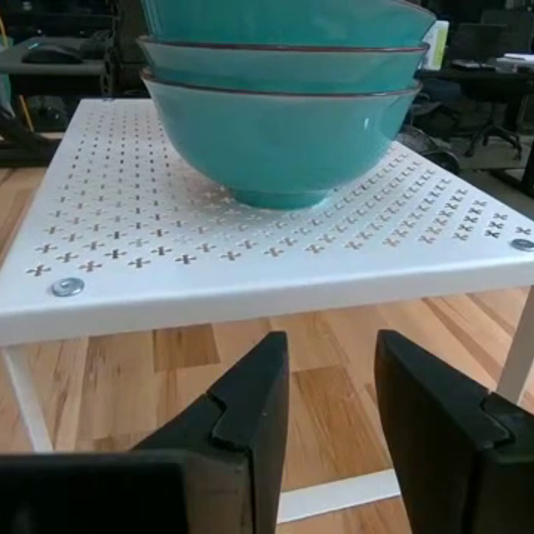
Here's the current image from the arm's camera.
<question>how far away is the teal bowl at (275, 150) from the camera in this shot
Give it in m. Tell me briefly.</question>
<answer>I'd estimate 0.177 metres.</answer>
